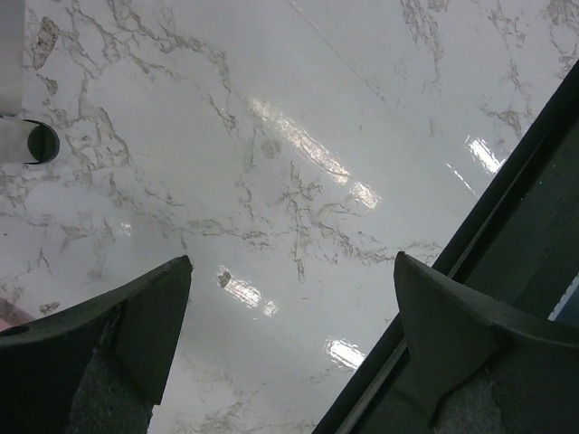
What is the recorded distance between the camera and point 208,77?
214mm

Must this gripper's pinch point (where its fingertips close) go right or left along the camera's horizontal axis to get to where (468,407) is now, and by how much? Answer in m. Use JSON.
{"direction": "right", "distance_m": 0.044}

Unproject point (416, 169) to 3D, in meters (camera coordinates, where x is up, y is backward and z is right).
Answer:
(0.038, -0.274, 0.094)

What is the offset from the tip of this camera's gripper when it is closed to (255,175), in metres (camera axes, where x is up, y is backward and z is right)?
(0.047, -0.085, -0.024)

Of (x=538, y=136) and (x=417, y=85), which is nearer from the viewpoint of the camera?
(x=417, y=85)

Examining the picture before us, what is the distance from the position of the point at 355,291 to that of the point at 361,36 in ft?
0.61

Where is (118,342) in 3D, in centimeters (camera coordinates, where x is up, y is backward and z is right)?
(-3.1, -8.8, -4.4)

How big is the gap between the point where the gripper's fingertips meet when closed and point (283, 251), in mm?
102

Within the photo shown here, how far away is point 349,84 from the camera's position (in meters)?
0.24

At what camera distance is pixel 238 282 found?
0.801 feet

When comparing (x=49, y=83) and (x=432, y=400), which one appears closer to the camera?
(x=432, y=400)

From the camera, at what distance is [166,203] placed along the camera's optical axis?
220 millimetres

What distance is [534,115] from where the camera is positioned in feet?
0.99

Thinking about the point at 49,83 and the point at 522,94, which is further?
the point at 522,94

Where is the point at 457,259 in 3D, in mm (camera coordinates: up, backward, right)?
(-36, -306, 141)

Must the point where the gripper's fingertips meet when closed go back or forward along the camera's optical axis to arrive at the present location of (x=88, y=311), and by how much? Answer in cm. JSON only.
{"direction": "back", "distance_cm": 6.3}

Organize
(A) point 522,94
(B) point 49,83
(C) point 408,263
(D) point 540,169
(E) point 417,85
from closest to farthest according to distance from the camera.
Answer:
(C) point 408,263
(B) point 49,83
(E) point 417,85
(A) point 522,94
(D) point 540,169

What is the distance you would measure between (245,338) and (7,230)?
159 mm

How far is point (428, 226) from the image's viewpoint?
0.29m

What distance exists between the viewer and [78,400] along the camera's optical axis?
71mm

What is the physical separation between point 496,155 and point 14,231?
348 mm

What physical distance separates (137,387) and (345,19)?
239mm

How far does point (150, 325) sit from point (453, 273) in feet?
0.89

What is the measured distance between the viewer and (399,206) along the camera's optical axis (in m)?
0.28

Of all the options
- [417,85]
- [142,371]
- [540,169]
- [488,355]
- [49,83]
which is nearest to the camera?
[488,355]

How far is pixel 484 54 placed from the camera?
27.5cm
